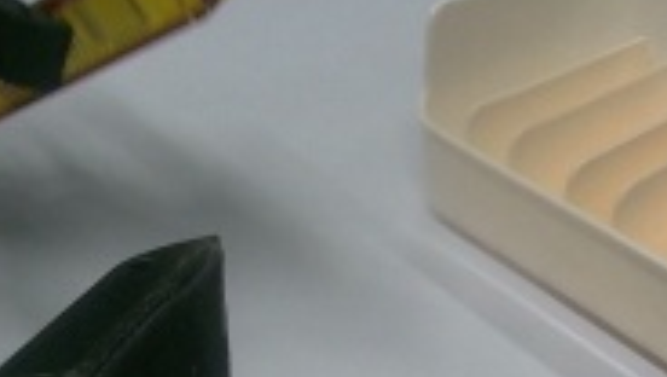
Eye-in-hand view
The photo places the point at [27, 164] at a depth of forty-one centimetres.
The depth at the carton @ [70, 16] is twenty-three centimetres.
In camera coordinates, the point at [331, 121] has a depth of forty-four centimetres.
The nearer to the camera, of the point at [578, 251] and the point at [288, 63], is the point at [578, 251].
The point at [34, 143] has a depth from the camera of forty-two centimetres.
